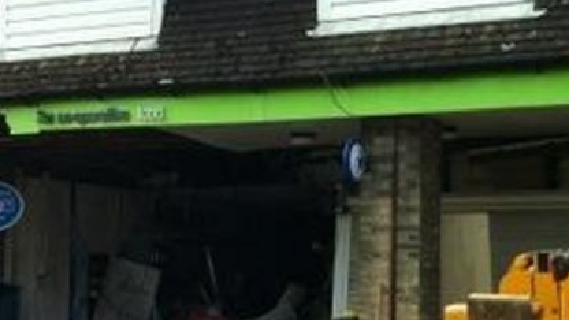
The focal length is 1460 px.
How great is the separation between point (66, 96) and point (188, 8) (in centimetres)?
156

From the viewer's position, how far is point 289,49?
14.2 m

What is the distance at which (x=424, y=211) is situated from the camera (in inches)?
544

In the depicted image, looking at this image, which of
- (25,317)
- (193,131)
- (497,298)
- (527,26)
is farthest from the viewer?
(25,317)

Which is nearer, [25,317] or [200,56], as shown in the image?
[200,56]

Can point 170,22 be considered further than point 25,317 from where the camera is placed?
No

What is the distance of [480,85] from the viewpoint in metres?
13.1

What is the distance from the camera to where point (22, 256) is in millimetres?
18320

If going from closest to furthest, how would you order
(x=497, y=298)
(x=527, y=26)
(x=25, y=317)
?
1. (x=497, y=298)
2. (x=527, y=26)
3. (x=25, y=317)

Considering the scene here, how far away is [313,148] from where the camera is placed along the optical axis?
17.4 m

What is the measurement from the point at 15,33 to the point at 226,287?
5.39m

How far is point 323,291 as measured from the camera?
19.1 m

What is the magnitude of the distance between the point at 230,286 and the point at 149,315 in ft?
4.09

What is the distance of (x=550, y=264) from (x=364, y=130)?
559 centimetres

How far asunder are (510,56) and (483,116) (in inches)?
44.1

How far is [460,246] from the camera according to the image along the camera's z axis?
1584 cm

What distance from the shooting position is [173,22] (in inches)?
597

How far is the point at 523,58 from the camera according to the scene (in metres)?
12.7

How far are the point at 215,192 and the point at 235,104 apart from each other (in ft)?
17.7

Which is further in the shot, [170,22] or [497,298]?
[170,22]

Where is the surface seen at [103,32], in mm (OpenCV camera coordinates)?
(-1936, -1366, 15579)

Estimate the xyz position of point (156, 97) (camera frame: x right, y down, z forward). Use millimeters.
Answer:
(-1289, -627, 14699)

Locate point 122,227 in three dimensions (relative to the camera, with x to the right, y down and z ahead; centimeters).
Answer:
(-227, 95, 2033)
